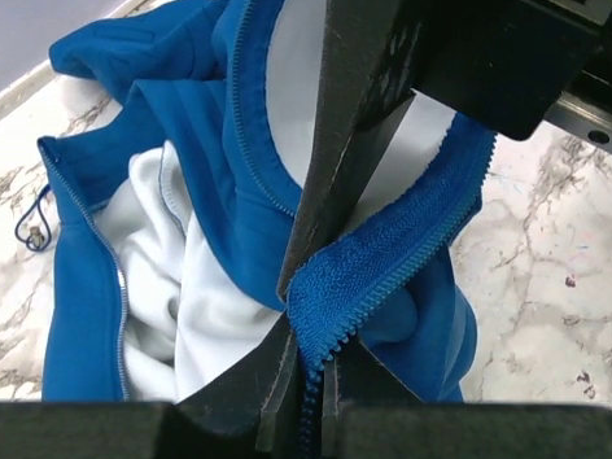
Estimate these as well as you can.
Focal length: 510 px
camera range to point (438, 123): 0.160 metres
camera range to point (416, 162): 0.155 metres
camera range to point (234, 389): 0.085 metres
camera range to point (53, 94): 0.582 metres
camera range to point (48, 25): 0.605 metres
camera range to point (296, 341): 0.111 metres
